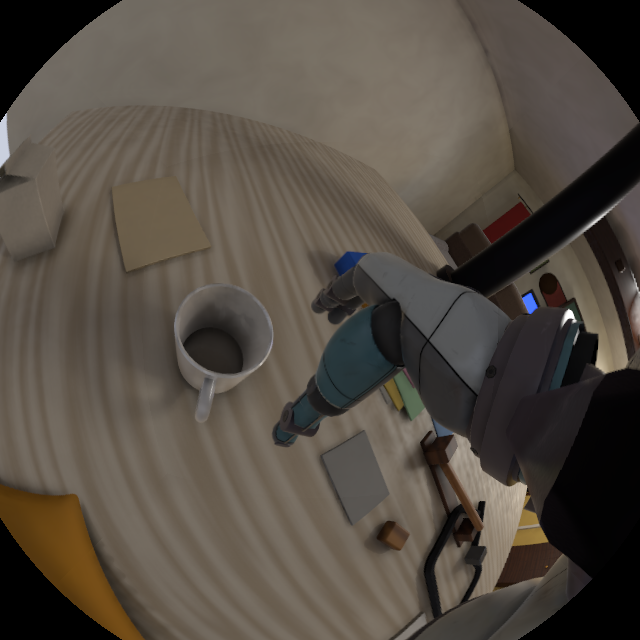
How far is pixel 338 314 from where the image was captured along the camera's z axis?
255 millimetres

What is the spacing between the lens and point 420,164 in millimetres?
2152

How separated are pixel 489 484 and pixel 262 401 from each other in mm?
807

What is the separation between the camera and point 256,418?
248 millimetres

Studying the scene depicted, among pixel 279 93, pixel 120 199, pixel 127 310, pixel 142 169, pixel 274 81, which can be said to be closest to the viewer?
pixel 127 310

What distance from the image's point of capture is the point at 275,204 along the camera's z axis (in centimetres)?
46.3

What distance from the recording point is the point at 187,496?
0.159 metres

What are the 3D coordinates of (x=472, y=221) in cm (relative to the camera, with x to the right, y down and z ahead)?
(315.1, -203.5, 363.6)

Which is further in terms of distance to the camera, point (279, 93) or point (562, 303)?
point (562, 303)

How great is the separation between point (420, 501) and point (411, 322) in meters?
0.444

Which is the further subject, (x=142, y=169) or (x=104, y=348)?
(x=142, y=169)

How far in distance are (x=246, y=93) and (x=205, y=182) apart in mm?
1328

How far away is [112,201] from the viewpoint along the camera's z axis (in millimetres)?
236

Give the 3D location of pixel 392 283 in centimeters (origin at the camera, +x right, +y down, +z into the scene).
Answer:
(3.5, -1.7, 10.4)

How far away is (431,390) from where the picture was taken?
0.072m

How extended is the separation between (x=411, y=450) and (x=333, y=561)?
24.6 cm

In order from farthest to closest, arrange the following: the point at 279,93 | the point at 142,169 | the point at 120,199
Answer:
the point at 279,93, the point at 142,169, the point at 120,199

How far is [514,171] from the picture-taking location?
102.30 inches

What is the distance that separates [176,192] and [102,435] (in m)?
0.404

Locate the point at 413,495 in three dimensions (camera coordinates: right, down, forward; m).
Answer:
(0.174, 0.326, 0.307)

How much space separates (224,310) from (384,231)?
67.4cm

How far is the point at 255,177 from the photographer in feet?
1.561

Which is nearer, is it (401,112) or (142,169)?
(142,169)
